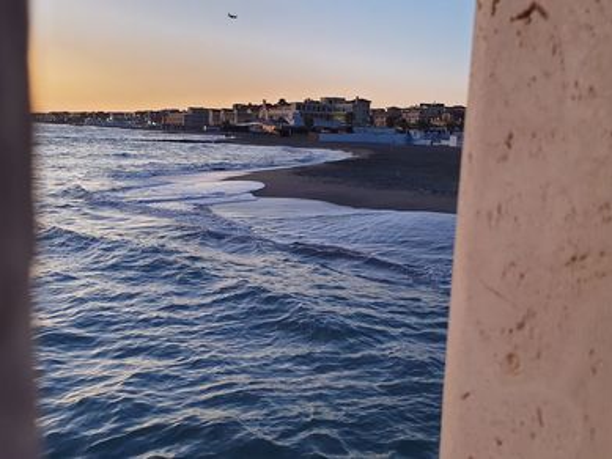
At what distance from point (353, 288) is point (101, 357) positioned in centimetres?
399

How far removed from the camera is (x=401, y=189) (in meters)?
24.3

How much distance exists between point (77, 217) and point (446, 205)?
10.8 meters

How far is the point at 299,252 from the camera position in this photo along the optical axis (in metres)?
12.7

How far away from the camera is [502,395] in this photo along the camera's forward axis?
1082mm

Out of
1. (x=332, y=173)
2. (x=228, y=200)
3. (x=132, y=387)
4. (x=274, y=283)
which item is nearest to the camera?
(x=132, y=387)

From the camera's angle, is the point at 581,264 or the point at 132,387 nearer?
the point at 581,264

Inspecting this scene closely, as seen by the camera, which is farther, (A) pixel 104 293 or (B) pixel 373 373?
(A) pixel 104 293

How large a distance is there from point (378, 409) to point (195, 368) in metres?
2.18

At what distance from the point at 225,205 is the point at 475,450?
773 inches

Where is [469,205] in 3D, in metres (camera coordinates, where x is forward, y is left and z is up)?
(1.10, -0.28, 0.04)

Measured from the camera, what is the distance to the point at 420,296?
9.54 metres

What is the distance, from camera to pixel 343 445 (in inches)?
213

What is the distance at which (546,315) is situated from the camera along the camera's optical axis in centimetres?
101

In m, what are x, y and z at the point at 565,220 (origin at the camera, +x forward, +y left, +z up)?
(0.98, -0.40, 0.01)

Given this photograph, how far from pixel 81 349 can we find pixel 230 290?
2.76 metres

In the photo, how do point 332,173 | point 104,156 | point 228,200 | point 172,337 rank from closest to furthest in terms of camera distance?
point 172,337
point 228,200
point 332,173
point 104,156

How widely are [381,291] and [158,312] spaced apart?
3329mm

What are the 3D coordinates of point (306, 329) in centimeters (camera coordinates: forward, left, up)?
(818, 0, -127)

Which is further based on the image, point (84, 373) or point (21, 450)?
point (84, 373)

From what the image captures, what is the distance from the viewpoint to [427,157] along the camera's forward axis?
51.1 meters

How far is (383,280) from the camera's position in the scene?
34.3ft

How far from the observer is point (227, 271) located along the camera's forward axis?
1130 centimetres
